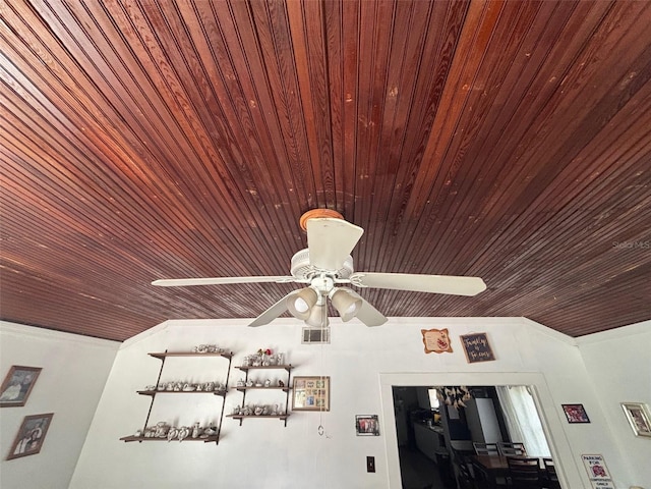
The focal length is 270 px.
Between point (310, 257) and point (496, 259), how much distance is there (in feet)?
4.74

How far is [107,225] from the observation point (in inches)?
59.6

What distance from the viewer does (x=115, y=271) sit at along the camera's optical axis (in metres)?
2.01

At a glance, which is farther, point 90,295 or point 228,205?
point 90,295

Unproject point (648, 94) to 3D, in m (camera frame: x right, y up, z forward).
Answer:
(1.00, 0.47, 0.85)

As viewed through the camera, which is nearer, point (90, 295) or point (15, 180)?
point (15, 180)

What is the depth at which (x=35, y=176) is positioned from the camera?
3.85 ft

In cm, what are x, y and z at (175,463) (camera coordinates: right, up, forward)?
(-157, -228, 286)

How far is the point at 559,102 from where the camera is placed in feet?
2.89

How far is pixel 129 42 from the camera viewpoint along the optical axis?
74cm

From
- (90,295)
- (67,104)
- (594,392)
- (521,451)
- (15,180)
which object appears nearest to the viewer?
(67,104)

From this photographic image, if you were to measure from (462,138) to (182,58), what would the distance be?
945 millimetres

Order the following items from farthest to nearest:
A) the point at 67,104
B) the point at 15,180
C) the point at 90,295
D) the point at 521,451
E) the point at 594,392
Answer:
the point at 521,451 > the point at 594,392 > the point at 90,295 > the point at 15,180 > the point at 67,104

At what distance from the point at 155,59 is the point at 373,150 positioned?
741 mm

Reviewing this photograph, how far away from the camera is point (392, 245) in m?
1.72

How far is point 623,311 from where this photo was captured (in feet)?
7.93

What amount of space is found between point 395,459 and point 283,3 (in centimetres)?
349

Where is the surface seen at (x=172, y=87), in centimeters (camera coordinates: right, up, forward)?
(-48, 49, 85)

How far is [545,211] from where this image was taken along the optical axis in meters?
1.38

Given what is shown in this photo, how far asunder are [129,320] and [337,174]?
3.19m

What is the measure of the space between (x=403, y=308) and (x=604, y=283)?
1.63 m

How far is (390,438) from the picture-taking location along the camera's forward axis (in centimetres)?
280

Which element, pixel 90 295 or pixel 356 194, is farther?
pixel 90 295
